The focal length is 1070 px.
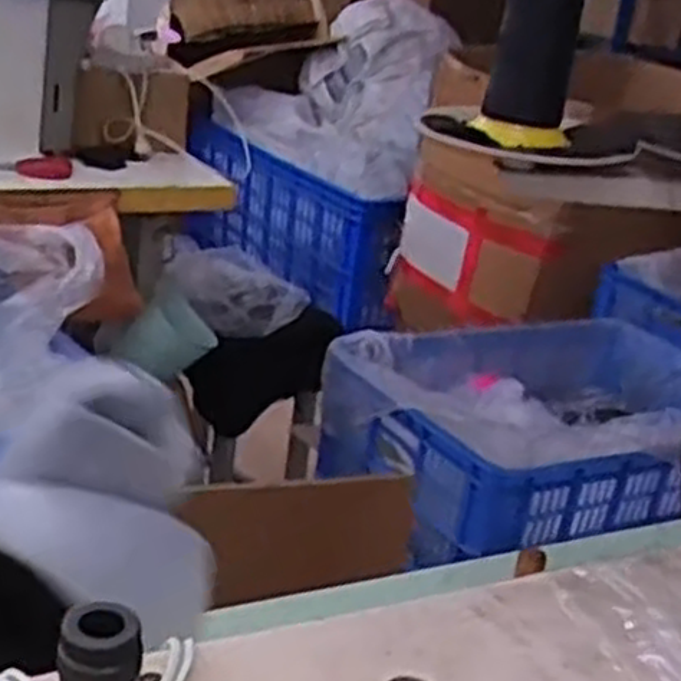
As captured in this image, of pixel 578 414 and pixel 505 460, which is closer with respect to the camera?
pixel 505 460

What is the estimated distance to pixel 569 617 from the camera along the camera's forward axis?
275mm

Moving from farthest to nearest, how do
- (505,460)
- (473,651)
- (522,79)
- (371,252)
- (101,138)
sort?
(371,252) > (101,138) > (505,460) > (522,79) > (473,651)

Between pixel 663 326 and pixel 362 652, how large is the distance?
159.5 cm

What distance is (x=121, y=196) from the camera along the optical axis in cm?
139.8

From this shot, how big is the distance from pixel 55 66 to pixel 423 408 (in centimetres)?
66.4

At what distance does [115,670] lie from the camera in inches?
8.64

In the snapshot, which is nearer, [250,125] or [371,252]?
[371,252]

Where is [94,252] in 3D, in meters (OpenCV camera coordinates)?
(-0.280, -0.100, 1.211)

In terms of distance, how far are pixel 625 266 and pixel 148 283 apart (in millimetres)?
901

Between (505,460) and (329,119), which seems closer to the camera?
(505,460)

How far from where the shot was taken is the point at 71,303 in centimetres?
119.6

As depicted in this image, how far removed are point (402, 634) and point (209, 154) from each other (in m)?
2.671

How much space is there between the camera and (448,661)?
0.254 meters

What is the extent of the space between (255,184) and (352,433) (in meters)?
1.405

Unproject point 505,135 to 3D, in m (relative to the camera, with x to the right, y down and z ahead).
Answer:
(0.090, -0.112, 0.589)

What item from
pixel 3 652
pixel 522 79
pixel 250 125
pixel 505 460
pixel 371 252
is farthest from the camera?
pixel 250 125

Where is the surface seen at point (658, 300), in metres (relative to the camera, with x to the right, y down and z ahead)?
(0.519, -0.064, 1.760)

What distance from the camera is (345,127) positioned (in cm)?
277.4

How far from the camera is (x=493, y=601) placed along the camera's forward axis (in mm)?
281

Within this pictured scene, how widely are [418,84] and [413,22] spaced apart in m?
0.154

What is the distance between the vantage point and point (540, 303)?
2.026 metres

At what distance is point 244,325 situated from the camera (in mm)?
1661
